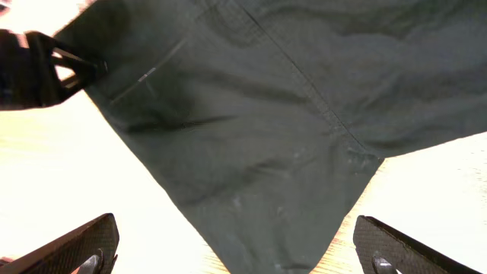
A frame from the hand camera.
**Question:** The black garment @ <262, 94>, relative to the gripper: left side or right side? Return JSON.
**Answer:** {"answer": "right"}

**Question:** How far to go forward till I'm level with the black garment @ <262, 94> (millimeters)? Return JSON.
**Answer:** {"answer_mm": 192}

